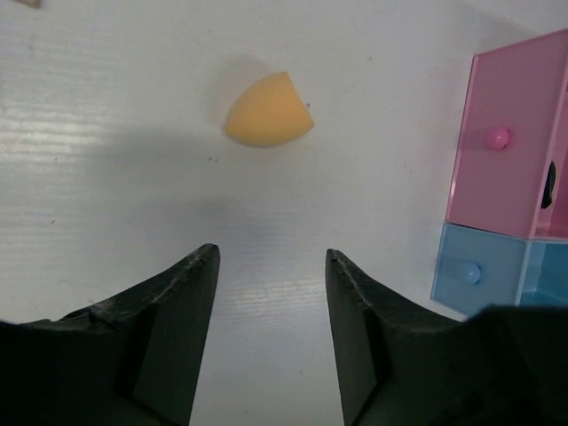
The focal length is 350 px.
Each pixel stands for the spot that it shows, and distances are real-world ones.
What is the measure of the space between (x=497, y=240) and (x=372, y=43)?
0.18m

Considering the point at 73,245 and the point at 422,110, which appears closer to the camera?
the point at 73,245

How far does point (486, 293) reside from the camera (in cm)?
27.8

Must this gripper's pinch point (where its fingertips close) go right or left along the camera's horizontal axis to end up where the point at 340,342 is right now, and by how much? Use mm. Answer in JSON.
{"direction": "right", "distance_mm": 23}

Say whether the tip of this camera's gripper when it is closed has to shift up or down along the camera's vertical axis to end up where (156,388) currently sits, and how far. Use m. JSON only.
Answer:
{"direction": "down", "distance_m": 0.023}

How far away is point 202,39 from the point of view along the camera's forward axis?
0.677 feet

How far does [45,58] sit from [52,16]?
0.069 ft

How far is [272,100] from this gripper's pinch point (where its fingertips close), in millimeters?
92

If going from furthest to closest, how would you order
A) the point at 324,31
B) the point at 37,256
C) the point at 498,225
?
the point at 498,225 > the point at 324,31 > the point at 37,256

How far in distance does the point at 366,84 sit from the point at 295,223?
117 millimetres

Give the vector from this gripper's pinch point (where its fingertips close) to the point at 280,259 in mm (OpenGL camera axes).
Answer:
(4, -14, -102)

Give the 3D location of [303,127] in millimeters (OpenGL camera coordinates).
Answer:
(12, 52, -205)

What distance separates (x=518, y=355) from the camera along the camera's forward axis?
0.03 m

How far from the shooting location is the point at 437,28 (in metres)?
0.28

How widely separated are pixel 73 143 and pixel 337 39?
18.3 cm

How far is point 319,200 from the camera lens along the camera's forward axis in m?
0.26

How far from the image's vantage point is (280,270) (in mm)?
252

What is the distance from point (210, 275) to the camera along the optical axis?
135 millimetres

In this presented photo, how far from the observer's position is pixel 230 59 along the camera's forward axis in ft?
0.70

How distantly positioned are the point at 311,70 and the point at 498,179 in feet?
0.56

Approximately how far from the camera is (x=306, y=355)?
0.899 feet

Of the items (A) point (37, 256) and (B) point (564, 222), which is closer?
(A) point (37, 256)

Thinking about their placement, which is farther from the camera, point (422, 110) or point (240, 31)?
point (422, 110)

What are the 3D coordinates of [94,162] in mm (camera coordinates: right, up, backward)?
(-105, 30, -192)

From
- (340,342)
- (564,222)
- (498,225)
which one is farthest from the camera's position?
(564,222)

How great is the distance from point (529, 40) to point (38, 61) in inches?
12.90

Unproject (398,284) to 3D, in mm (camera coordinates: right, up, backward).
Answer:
(100, -60, -305)
